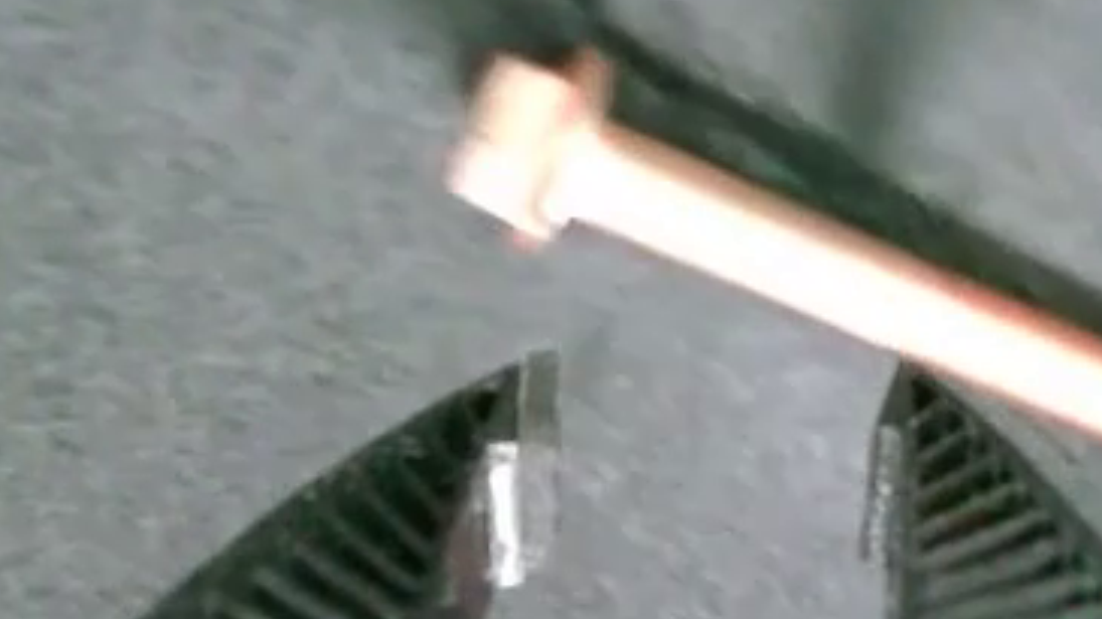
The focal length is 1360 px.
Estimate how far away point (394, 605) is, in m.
0.101
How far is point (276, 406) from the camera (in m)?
0.159
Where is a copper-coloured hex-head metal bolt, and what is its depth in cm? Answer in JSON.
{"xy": [541, 164], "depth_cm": 13.8}
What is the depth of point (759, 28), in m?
0.132
